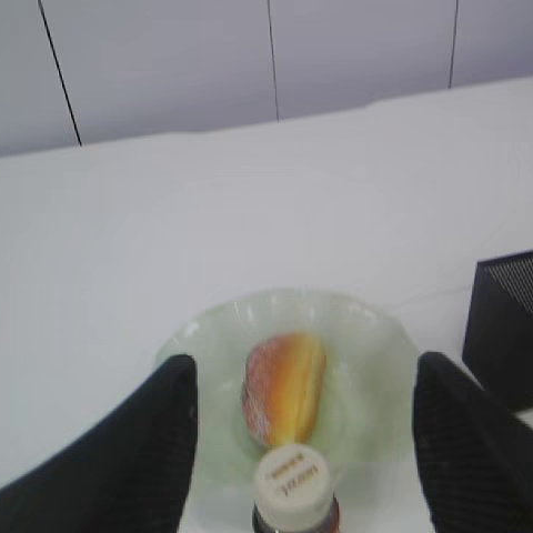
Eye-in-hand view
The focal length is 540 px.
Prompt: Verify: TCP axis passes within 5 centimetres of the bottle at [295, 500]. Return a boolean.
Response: False

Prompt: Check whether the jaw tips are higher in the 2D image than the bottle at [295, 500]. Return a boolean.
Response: True.

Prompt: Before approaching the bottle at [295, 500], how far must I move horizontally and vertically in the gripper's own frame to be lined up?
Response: Left: 0.2 centimetres, down: 9.5 centimetres.

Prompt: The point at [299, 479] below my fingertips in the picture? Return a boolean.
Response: True.

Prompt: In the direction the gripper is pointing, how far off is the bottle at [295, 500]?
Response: 6.3 centimetres.

